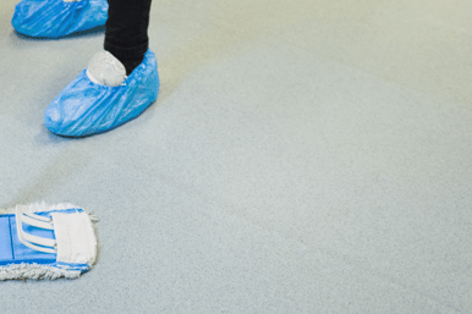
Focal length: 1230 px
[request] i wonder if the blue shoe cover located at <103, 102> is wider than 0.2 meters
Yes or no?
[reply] no
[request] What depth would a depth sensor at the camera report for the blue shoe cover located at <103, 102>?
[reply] 2.35 meters.
